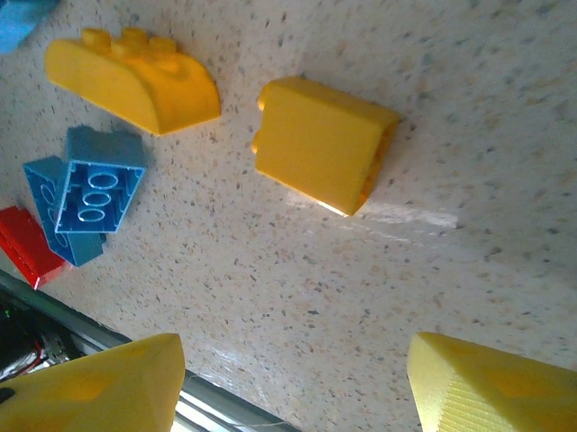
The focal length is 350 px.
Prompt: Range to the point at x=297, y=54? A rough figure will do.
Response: roughly 11 centimetres

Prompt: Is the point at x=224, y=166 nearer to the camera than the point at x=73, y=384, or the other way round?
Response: the point at x=73, y=384

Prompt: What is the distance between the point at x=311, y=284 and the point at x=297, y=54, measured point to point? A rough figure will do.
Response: roughly 9 centimetres

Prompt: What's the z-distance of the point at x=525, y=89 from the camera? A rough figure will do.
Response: roughly 9 centimetres

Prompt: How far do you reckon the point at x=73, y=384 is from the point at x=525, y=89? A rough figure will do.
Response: roughly 12 centimetres

